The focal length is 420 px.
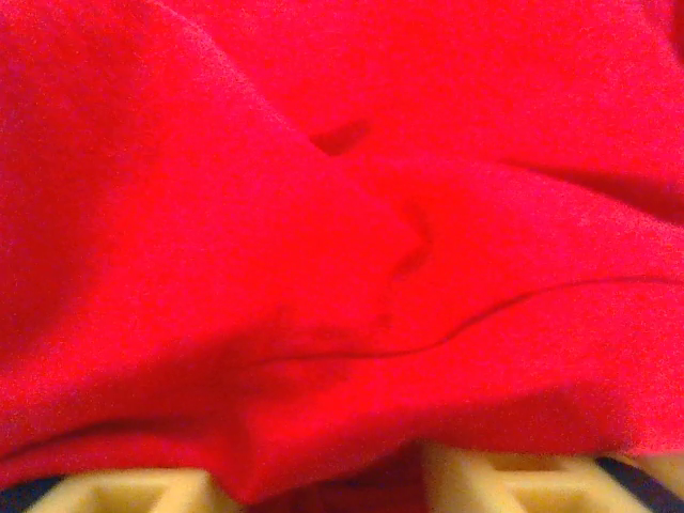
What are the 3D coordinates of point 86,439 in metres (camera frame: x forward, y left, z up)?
(0.061, 0.036, -0.026)

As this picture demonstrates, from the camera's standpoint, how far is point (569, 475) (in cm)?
6.0

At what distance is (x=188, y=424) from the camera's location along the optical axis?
6.4 centimetres

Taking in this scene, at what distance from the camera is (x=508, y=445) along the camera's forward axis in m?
0.064

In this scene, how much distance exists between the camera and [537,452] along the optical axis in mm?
65

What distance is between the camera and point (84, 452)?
0.196 feet

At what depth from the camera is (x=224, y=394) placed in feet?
0.214

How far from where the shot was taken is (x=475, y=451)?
0.218 feet

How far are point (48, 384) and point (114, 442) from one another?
13mm

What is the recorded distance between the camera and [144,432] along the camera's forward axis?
0.063 m

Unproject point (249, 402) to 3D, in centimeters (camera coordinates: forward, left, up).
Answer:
(6.4, 1.3, -2.2)

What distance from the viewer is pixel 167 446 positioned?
0.063 metres

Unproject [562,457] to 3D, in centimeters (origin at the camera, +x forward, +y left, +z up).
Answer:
(6.4, -3.5, -3.1)
